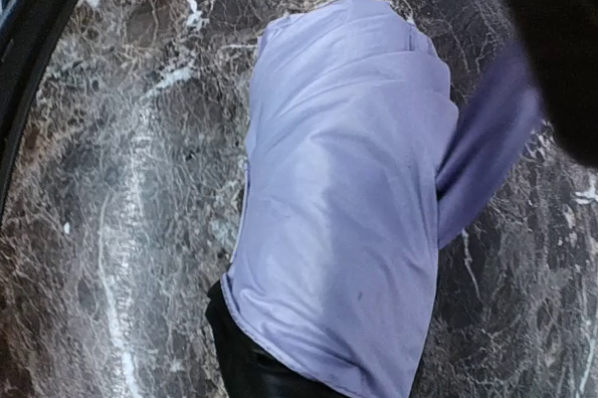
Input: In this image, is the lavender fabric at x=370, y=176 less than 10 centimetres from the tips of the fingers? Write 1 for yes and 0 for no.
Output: 1
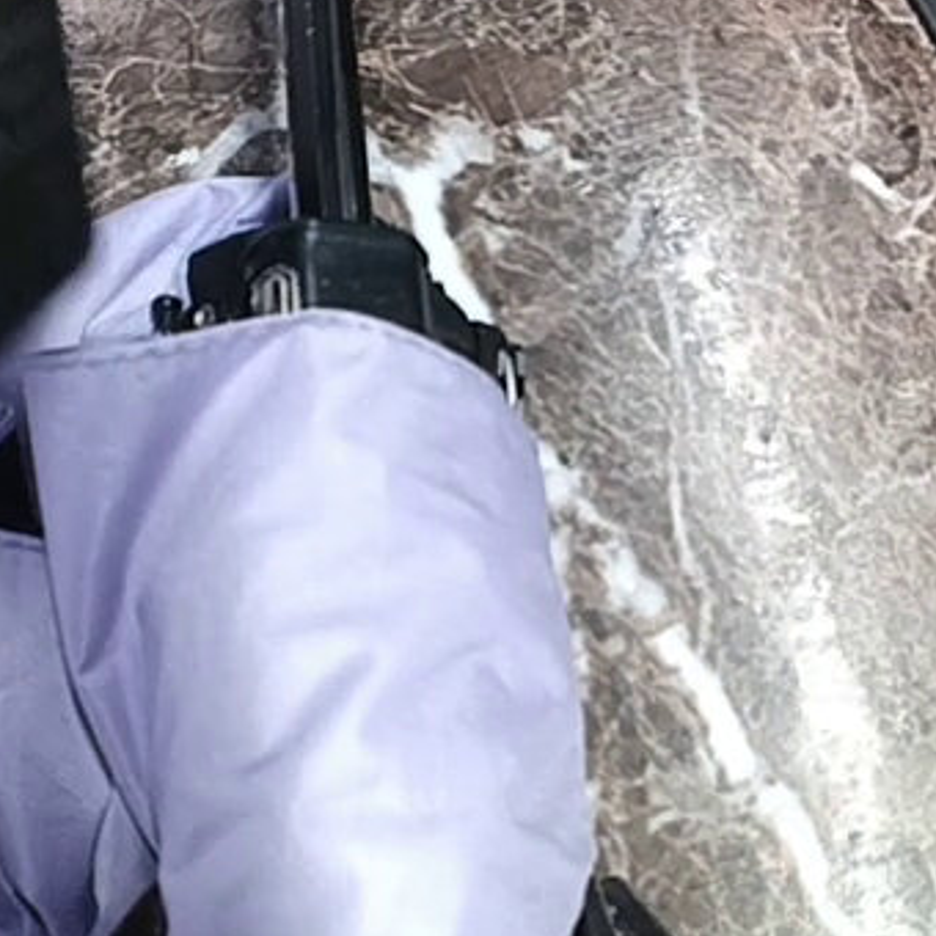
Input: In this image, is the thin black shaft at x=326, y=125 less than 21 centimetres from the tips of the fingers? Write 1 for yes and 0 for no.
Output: 1
